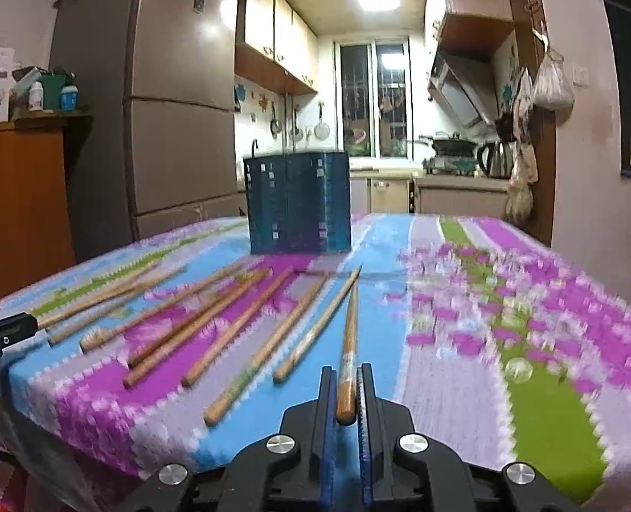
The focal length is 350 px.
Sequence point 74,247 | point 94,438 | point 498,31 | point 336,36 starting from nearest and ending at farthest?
point 94,438, point 74,247, point 498,31, point 336,36

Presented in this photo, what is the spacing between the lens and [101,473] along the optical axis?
154mm

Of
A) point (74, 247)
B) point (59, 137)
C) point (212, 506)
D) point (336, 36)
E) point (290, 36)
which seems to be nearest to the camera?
point (212, 506)

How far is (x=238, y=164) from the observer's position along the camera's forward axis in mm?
2658

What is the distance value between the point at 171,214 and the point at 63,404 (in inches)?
37.80

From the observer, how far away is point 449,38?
168.5cm

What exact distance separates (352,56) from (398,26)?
60.8cm

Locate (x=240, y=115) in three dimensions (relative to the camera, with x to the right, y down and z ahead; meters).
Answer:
(-0.622, -1.146, 2.649)

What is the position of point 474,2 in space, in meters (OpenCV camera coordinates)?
(0.750, -1.301, 1.286)

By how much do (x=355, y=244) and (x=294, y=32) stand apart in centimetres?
279.5

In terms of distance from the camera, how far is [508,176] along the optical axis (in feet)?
5.101

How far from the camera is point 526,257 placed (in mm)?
390

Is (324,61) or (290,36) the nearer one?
(290,36)

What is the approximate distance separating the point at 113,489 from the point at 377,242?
1.465 ft

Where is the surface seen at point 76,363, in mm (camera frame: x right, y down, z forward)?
(-177, 73, 204)

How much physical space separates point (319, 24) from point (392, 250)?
3.354 m

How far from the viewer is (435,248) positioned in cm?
45.3

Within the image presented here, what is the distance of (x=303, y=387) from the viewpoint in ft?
0.585

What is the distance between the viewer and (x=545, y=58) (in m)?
1.030

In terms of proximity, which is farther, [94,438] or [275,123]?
[275,123]

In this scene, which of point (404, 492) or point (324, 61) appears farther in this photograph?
point (324, 61)

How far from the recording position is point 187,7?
94.6 cm

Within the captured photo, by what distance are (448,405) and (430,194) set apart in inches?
61.48
